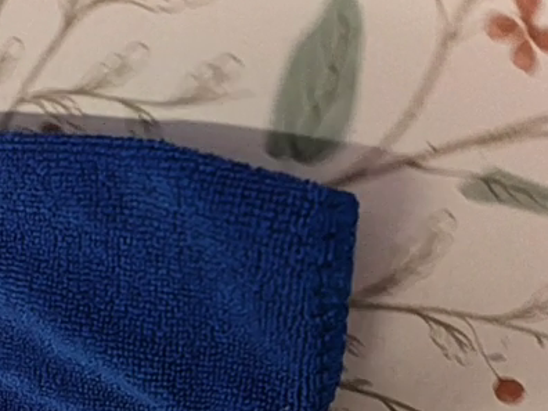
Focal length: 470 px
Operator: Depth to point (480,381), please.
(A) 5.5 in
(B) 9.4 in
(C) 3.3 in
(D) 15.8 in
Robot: C
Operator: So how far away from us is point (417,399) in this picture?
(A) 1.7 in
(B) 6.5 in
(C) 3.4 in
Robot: C
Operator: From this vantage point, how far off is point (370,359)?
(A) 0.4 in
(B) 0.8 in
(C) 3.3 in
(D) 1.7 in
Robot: C
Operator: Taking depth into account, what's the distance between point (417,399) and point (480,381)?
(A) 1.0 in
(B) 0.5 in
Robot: B
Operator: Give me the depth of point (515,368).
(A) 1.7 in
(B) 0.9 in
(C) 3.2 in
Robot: C
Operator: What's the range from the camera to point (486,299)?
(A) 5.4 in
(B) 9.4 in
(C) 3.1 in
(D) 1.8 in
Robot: C
